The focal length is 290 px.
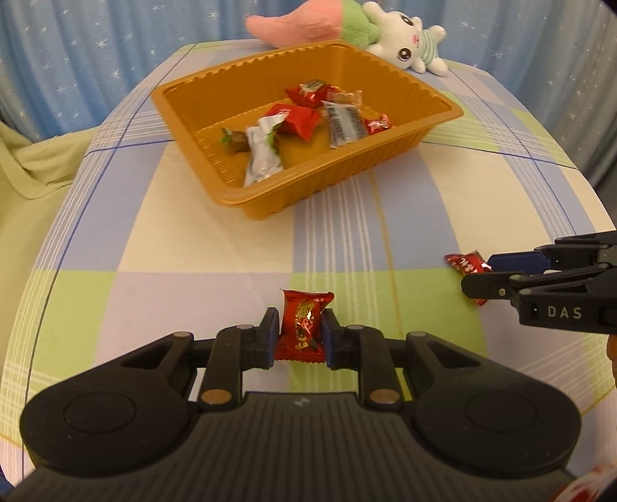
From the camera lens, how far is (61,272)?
20.0cm

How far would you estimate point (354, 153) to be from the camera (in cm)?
19.6

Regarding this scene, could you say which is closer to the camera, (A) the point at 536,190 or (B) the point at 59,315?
(B) the point at 59,315

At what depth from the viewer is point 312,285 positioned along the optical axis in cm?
20.8

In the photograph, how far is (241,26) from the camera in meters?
0.559

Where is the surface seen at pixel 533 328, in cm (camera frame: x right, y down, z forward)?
(20.7, 7.4, 18.5)

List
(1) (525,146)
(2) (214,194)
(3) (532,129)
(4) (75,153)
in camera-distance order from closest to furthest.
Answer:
1. (2) (214,194)
2. (1) (525,146)
3. (3) (532,129)
4. (4) (75,153)

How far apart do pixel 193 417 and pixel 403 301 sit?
181 mm

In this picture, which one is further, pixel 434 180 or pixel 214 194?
pixel 434 180

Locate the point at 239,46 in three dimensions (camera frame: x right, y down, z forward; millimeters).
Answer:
(-136, -433, 509)

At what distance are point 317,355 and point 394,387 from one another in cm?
7.9

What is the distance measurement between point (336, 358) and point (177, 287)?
0.149m

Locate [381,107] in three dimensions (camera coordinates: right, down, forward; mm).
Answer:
(103, -175, 329)

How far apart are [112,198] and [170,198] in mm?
73

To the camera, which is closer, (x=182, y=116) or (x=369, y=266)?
(x=369, y=266)

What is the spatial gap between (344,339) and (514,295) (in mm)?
118

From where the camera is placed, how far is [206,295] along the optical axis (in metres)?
0.200

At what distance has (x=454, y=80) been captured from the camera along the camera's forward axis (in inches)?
18.20

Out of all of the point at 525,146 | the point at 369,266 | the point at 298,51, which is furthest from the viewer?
the point at 525,146

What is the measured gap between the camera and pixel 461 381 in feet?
0.197

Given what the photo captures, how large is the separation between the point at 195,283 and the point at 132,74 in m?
0.801

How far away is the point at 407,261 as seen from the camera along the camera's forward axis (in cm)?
22.3

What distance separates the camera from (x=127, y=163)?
0.281 m
